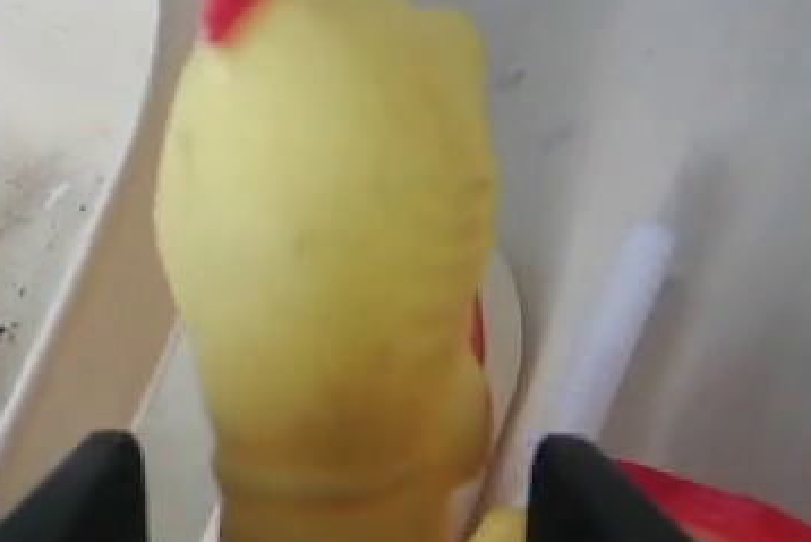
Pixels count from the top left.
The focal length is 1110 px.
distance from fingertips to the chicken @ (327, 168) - 3.9 cm.
